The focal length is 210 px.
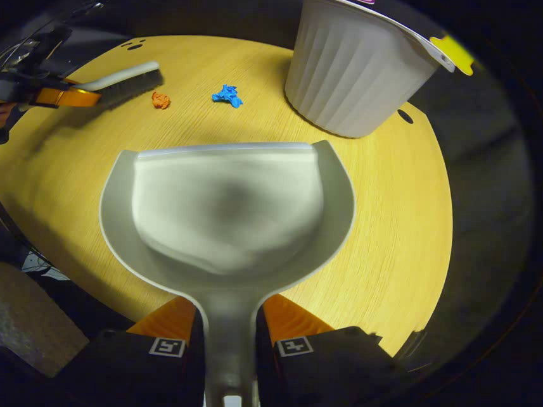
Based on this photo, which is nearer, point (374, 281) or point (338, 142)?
point (374, 281)

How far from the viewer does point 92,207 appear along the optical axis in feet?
0.611

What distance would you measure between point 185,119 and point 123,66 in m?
0.364

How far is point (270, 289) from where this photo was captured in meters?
0.121

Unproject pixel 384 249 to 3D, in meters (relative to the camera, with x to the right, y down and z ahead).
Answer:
(0.167, 0.072, 0.252)

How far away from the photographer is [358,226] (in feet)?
0.839

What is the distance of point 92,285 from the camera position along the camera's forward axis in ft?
0.504

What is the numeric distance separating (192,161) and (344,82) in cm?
21.1

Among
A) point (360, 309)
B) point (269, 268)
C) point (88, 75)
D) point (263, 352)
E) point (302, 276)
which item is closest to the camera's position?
point (263, 352)

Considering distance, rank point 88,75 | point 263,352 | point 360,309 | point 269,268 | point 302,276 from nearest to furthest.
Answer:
point 263,352 < point 302,276 < point 269,268 < point 360,309 < point 88,75

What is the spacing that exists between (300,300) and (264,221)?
0.384ft

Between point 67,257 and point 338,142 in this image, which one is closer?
point 67,257

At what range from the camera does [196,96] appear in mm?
287

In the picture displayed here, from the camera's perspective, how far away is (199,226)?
17.0 cm

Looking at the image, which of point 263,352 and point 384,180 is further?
point 384,180

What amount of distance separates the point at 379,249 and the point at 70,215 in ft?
1.422

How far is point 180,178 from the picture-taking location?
0.583 feet

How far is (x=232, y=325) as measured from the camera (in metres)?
0.093

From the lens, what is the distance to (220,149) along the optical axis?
183 millimetres

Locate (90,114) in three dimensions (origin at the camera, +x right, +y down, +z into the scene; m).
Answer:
(-0.334, -0.201, 0.232)

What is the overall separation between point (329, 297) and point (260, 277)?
0.391ft

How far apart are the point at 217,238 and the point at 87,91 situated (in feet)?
1.092

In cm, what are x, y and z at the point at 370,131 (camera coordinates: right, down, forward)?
(16.9, -13.0, 28.7)
